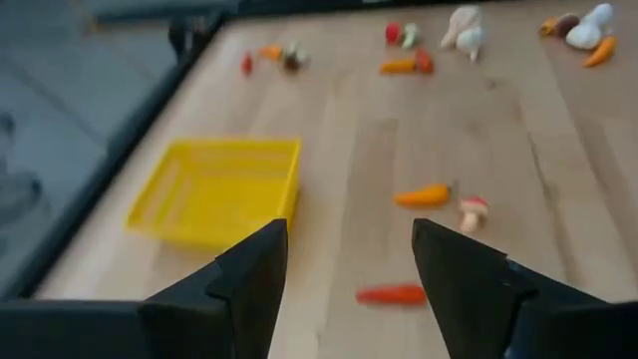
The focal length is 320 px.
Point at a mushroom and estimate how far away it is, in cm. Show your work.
Pixel: (473, 204)
Endpoints: (473, 232), (474, 197)
Size in the image = √((474 − 473)² + (232 − 197)²) = 35 px
Physical size ≈ 3.1 cm
Depth = focal length × physical size ÷ size in the image = 320 × 3.1 ÷ 35 = 28.3 cm
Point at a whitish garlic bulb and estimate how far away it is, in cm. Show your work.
Pixel: (583, 36)
Endpoints: (574, 27), (594, 46)
Size in the image = √((594 − 574)² + (46 − 27)²) = 28 px
Physical size ≈ 3.5 cm
Depth = focal length × physical size ÷ size in the image = 320 × 3.5 ÷ 28 = 40.0 cm
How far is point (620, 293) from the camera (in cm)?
24.2
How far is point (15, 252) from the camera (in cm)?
154.6
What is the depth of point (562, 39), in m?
0.432
